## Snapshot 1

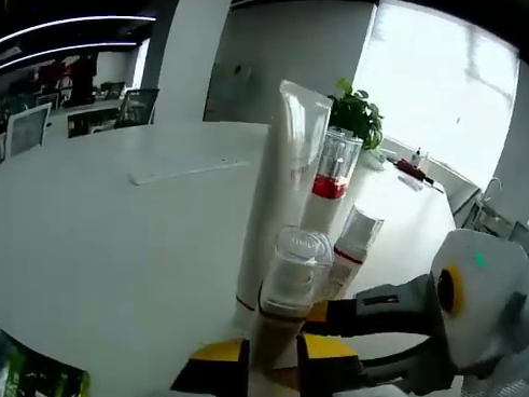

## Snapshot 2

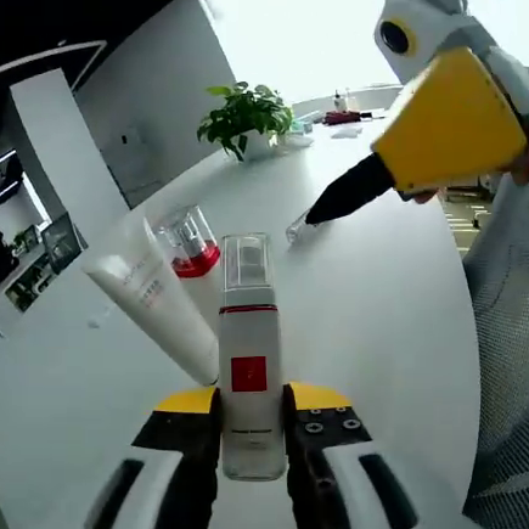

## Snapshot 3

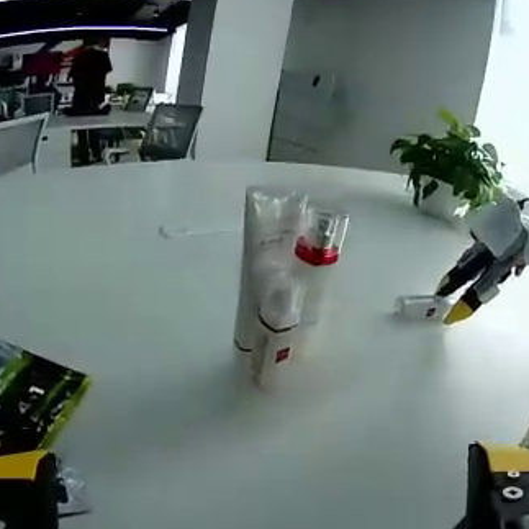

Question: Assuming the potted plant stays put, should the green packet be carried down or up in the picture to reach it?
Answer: Up.

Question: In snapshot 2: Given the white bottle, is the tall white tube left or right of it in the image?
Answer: Left.

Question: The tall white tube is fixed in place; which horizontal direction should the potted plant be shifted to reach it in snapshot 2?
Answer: Left.

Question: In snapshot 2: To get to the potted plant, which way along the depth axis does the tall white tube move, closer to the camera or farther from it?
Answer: Farther.

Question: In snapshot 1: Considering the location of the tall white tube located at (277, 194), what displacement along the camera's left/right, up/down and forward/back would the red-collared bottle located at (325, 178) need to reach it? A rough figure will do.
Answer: 4 centimetres to the left, then 2 centimetres down, then 5 centimetres back.

